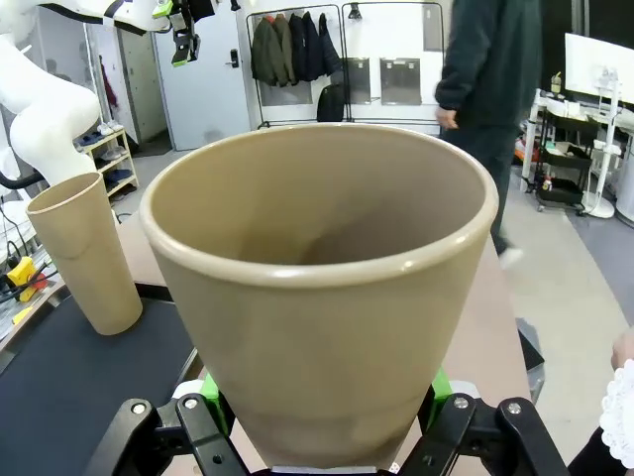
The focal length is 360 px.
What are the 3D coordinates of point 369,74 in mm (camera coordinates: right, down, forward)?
(545, -1874, 3461)

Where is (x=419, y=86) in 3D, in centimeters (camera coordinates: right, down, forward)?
(106.7, -174.7, 342.2)

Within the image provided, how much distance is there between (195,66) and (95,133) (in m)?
1.391

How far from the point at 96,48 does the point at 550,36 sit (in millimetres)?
4603

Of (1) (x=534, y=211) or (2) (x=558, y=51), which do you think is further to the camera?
(2) (x=558, y=51)

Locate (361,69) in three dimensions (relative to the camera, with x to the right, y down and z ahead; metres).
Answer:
(0.451, -1.926, 3.450)

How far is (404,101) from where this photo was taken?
3555mm

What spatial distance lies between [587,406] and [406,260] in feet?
4.866

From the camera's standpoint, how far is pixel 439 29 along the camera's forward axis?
9.877 feet

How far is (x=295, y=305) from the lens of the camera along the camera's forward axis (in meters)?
0.060

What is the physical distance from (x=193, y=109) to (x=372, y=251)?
14.061 feet

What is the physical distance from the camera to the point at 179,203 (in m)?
0.091

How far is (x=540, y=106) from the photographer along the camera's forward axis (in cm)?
204.8

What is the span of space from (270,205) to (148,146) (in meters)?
5.150

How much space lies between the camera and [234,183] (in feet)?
0.355

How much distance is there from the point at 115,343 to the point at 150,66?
518.8 cm

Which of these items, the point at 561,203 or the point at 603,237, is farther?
the point at 561,203

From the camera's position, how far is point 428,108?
353.5cm

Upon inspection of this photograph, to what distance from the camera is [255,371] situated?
0.238 ft

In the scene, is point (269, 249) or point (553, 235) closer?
point (269, 249)

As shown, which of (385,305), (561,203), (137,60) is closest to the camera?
(385,305)

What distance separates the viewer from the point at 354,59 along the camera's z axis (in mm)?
3396

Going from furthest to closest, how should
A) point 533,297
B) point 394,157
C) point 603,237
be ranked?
point 603,237 → point 533,297 → point 394,157
